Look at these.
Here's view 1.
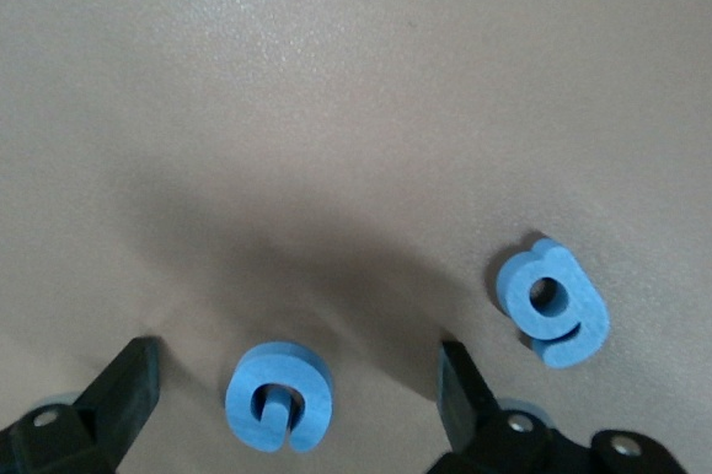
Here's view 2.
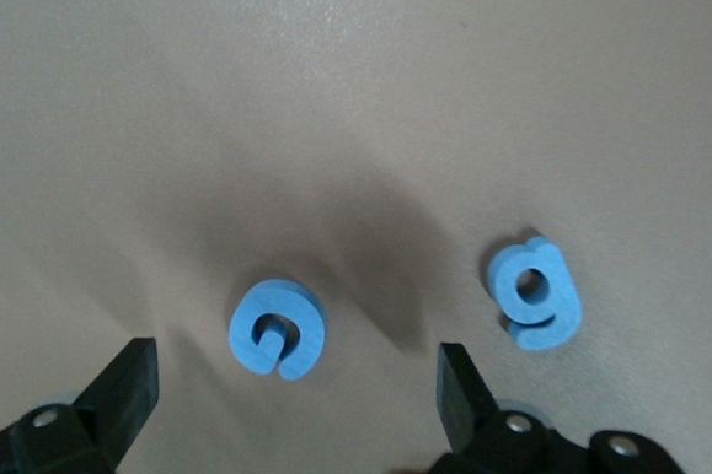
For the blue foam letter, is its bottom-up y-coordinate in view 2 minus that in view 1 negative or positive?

positive

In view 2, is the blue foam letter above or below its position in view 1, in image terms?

above

